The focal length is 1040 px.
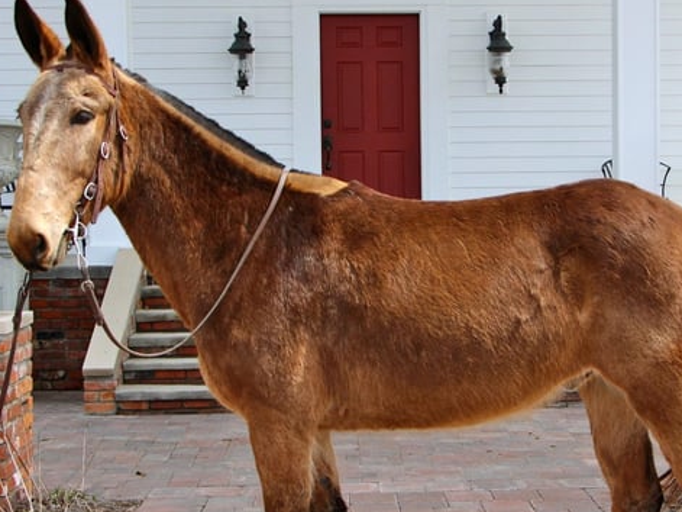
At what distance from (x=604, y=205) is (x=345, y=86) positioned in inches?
299

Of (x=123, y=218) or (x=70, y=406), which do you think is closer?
(x=123, y=218)

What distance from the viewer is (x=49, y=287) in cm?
891

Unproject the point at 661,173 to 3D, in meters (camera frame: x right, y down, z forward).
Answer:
(3.27, -0.84, 10.41)

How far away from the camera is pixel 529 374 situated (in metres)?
3.27

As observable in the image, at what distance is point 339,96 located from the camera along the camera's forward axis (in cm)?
1073

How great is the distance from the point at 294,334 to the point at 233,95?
7748mm

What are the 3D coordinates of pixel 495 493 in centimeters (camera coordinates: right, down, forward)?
(84, 129, 556)

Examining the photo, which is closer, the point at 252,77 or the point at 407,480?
the point at 407,480

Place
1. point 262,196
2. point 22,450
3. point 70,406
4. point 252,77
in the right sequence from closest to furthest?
point 262,196 < point 22,450 < point 70,406 < point 252,77

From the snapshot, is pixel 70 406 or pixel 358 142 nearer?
pixel 70 406

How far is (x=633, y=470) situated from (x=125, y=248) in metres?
6.61

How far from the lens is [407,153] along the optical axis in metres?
10.7

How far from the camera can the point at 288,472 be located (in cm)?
321

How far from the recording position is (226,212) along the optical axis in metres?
3.42

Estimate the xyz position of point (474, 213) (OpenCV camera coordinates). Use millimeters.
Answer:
(439, -139, 3401)

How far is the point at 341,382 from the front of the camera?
3.27m

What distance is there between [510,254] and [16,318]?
1.66m

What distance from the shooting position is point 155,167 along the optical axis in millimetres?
3397

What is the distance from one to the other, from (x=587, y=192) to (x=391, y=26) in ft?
24.9

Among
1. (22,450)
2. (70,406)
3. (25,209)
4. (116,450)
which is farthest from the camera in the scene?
(70,406)

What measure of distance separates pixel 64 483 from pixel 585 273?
12.2 ft

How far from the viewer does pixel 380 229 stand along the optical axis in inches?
133
